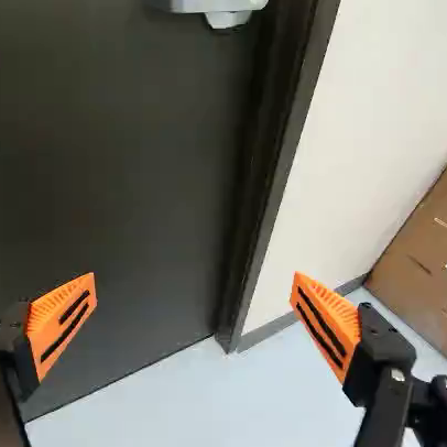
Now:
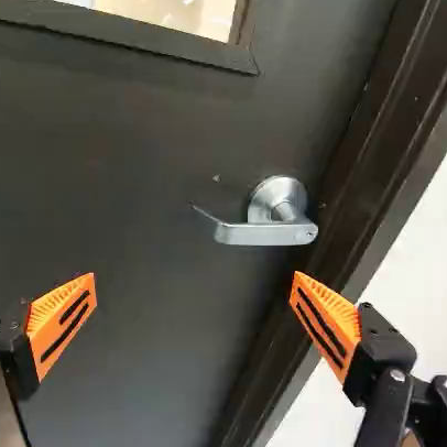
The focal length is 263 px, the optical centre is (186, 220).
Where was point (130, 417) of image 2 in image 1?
[145, 261]
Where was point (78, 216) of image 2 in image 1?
[32, 20]
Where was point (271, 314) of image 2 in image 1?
[247, 132]
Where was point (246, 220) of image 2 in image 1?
[203, 14]
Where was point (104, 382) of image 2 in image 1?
[113, 224]
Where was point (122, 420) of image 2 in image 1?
[139, 264]
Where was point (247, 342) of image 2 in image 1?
[231, 170]
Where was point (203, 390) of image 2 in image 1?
[202, 226]
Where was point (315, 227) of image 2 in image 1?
out of view
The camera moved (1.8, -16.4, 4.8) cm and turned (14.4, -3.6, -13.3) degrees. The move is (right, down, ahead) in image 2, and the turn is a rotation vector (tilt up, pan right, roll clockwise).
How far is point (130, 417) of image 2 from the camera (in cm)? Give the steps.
Same point in image 1: (145, 261)
Lens distortion: small
Corrected for the turn = (145, 261) rotated by (-14.4, 3.6, 13.3) degrees = (143, 322)
Shift in y = 322 - 417 = -95 px
Pixels from centre = 322 - 220 = 102 px
Depth = (focal length * move down - pixels from centre * move ahead) / shift = (263 * (-16.4) - 102 * 4.8) / (-95) = (-4313.2 - 489.6) / (-95) = -4802.8 / (-95) = 50.6 cm
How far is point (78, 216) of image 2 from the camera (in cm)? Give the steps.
Same point in image 1: (32, 20)
Lens distortion: small
Corrected for the turn = (32, 20) rotated by (-14.4, 3.6, 13.3) degrees = (108, 91)
Shift in y = 91 - 216 = -125 px
Pixels from centre = 91 - 220 = -129 px
Depth = (focal length * move down - pixels from centre * move ahead) / shift = (263 * (-16.4) - (-129) * 4.8) / (-125) = (-4313.2 - (-619.2)) / (-125) = -3694 / (-125) = 29.6 cm
